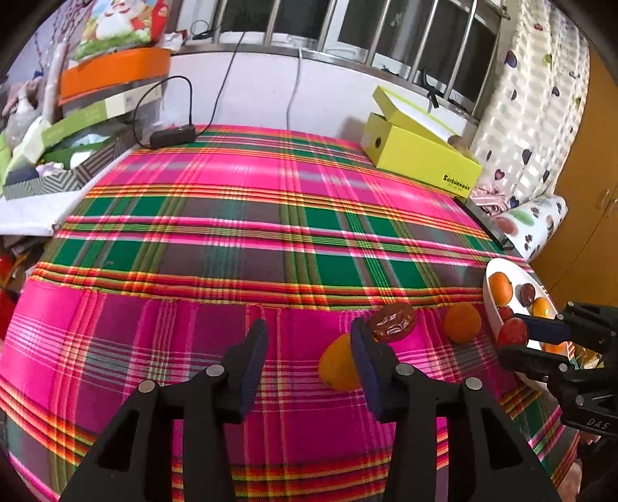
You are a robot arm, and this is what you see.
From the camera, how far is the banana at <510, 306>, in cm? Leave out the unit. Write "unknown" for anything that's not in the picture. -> unknown
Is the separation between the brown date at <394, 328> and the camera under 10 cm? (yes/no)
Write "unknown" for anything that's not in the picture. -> no
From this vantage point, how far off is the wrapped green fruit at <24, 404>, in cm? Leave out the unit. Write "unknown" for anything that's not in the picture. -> unknown
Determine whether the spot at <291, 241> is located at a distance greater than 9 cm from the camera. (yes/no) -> yes
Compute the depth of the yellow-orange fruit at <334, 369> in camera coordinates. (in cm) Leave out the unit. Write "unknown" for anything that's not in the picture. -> 11.8
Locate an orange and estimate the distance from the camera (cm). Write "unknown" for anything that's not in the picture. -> <462, 323>, 15.7 cm
